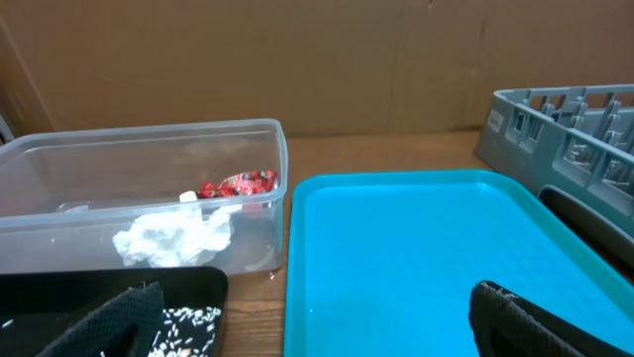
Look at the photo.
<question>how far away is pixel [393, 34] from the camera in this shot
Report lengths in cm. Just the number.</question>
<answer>53.2</answer>
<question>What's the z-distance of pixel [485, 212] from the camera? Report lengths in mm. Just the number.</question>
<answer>400</answer>
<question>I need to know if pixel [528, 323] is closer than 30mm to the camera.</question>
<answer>nope</answer>
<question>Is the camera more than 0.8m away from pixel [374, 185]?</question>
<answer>nope</answer>
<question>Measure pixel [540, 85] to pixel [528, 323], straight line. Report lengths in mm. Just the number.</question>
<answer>674</answer>
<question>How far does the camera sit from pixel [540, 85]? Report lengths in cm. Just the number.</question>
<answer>59.5</answer>
